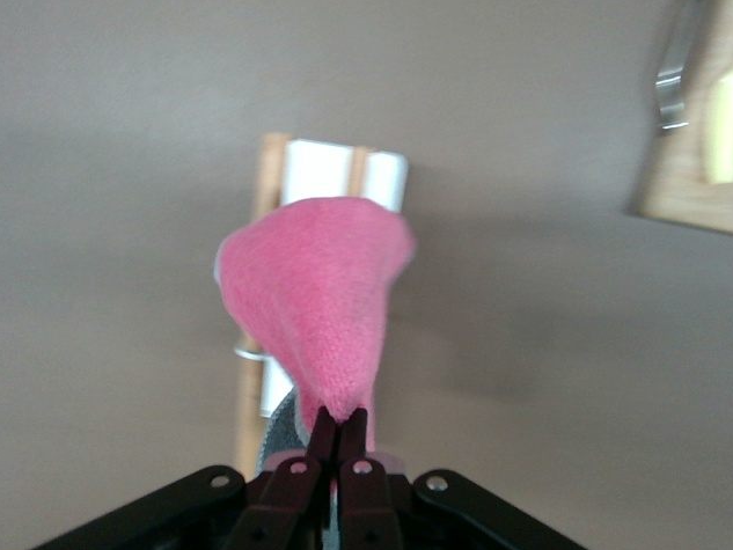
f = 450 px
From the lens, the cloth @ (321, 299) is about 151 millimeters away.
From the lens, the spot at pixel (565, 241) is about 359 millimeters away.
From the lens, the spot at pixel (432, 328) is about 383 millimeters away.
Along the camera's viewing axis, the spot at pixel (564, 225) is 356 millimeters out.
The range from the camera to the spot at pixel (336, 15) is 327 millimeters.
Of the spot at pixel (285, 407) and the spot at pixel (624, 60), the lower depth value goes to the spot at pixel (285, 407).
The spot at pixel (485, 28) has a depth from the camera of 324 millimeters.
